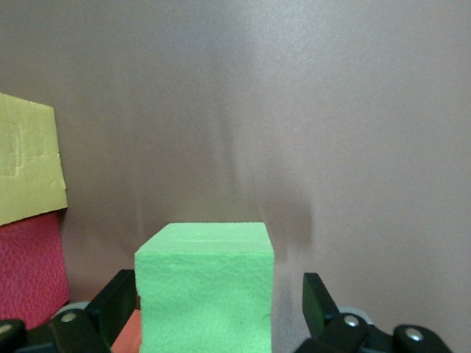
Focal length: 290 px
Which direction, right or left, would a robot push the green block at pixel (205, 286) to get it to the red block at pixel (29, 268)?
left
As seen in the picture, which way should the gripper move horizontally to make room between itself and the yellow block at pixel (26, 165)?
right
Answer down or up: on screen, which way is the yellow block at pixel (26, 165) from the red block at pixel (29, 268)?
up
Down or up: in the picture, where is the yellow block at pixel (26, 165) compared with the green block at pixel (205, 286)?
up
